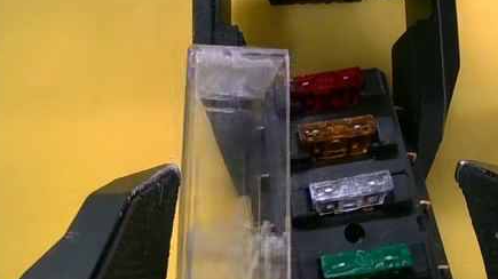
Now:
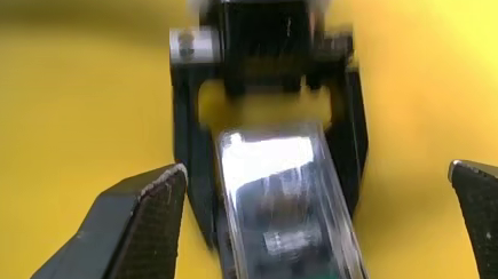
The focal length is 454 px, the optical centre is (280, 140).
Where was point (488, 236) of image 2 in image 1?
on the gripper
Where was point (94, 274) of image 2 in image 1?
on the gripper
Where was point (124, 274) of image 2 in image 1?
on the gripper
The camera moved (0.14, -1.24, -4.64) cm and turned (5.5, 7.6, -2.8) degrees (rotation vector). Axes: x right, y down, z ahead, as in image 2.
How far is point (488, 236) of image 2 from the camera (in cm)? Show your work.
In image 1: it moves with the camera, so can't triangulate
Estimated depth ≈ 8.9 cm
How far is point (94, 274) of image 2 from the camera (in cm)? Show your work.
In image 1: it moves with the camera, so can't triangulate
Estimated depth ≈ 6.1 cm
